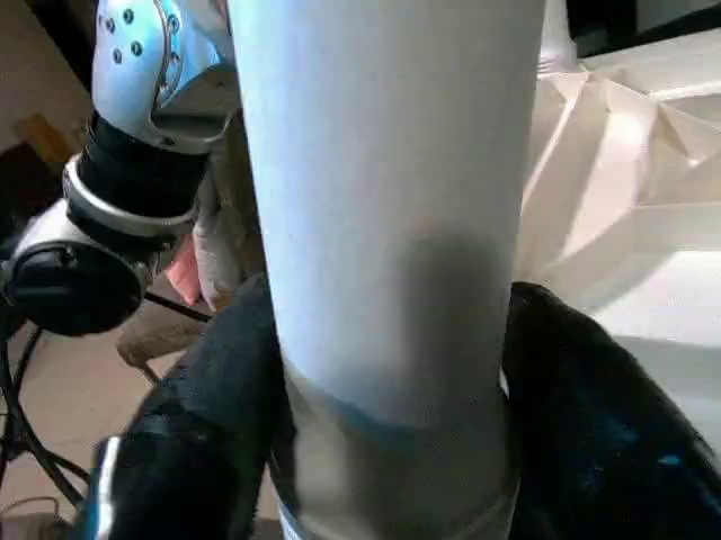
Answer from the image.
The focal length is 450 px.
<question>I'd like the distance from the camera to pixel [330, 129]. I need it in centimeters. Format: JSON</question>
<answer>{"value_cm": 5.5}</answer>
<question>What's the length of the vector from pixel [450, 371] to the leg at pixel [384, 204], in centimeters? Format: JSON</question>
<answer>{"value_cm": 3.1}</answer>
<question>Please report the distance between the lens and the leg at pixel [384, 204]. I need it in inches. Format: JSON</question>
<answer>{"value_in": 2.3}</answer>
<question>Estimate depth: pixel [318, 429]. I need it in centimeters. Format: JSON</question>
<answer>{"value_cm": 7.9}</answer>
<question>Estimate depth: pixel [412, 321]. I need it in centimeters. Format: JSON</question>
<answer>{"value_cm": 6.6}</answer>
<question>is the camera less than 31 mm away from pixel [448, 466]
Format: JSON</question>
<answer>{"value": false}</answer>
